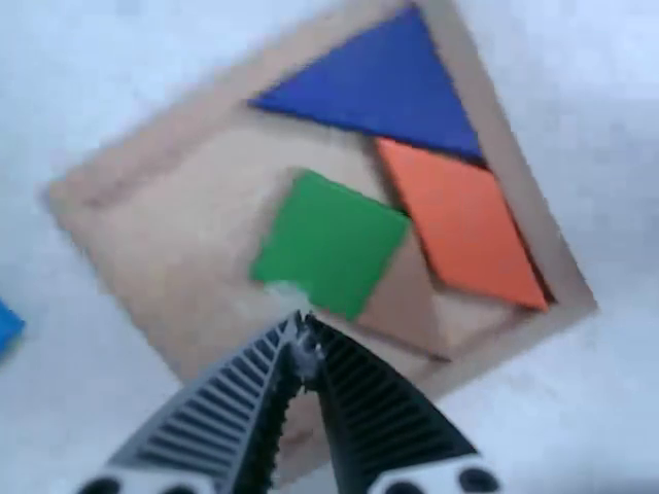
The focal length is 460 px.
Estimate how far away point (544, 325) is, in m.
0.141
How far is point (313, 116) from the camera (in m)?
0.125
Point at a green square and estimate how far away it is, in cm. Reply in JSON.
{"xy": [330, 242], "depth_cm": 13.5}
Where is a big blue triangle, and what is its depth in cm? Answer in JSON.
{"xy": [381, 86], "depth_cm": 12.2}
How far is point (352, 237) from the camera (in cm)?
13.4
